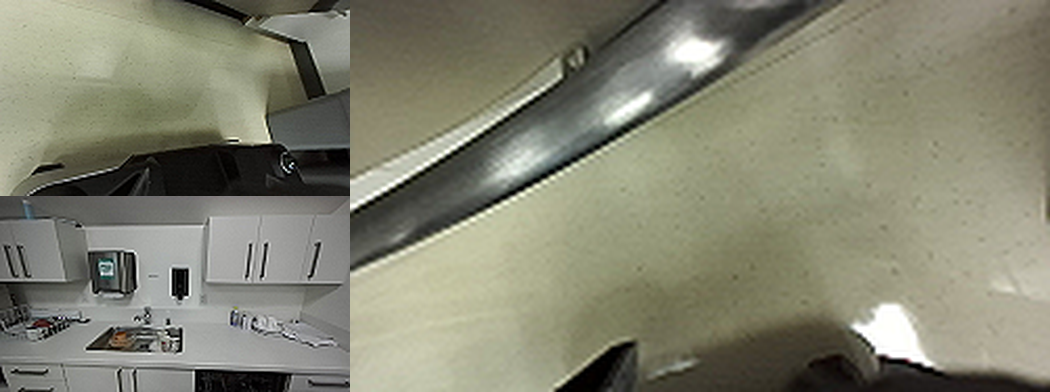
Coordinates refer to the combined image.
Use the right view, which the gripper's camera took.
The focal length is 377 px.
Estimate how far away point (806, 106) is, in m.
0.70
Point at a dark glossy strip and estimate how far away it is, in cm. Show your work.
Location: (589, 114)
Edge pixels: (557, 88), (595, 148)
Span in the image = sqrt((595 - 557)^2 + (148 - 88)^2) = 71 px
Actual span ≈ 5.7 cm
Depth = focal length * actual span / span in the image = 377 * 5.7 / 71 = 30.3 cm
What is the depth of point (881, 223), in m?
0.64
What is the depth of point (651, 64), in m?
0.28
